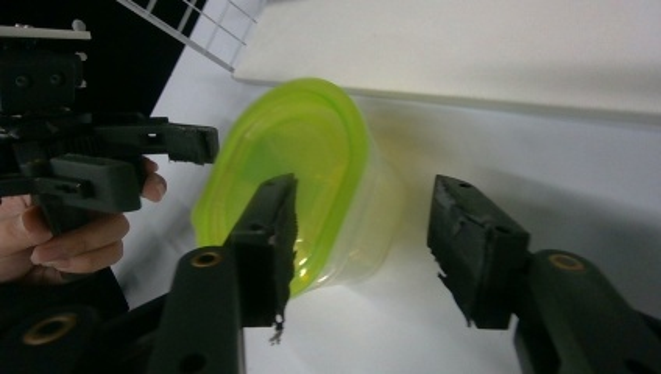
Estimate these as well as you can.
At what distance from the camera does the surface at column 502, row 303 appear? Use a full sentence.

The camera sees the surface at column 502, row 303 at a depth of 75 millimeters.

Work out how far the surface at column 505, row 189 is from the camera's viewpoint. Use a full sentence.

Looking through the camera, the surface at column 505, row 189 is about 143 millimeters away.

Please report the distance between the lens and the surface at column 639, row 122. Use a full sentence.

The surface at column 639, row 122 lies at roughly 117 millimeters from the camera.

Estimate the distance from the camera to the surface at column 284, row 102. Use a full sentence.

The distance between the lens and the surface at column 284, row 102 is 166 millimeters.

Camera-to-surface at column 630, row 217 range? Use a full sentence.

The image puts the surface at column 630, row 217 at a depth of 114 millimeters.

